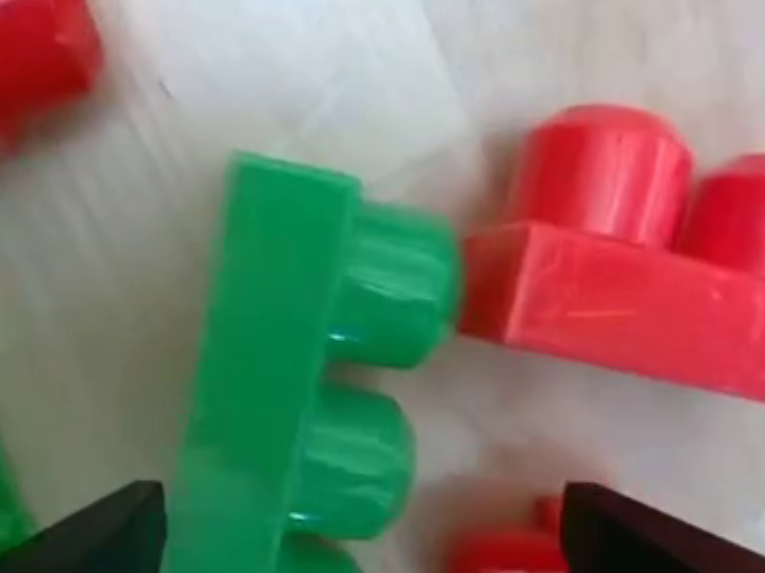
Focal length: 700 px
Determine whether the red two-stud block at [682, 276] is positioned to the right of the gripper in the frame.
A. No
B. Yes

B

Before grasping, in my camera's picture, do I need to go up or down to point straight at the red two-stud block at [682, 276]?
A. down
B. up

B

left or right of the jaws: the long green block at [294, 470]
A. right
B. left

B

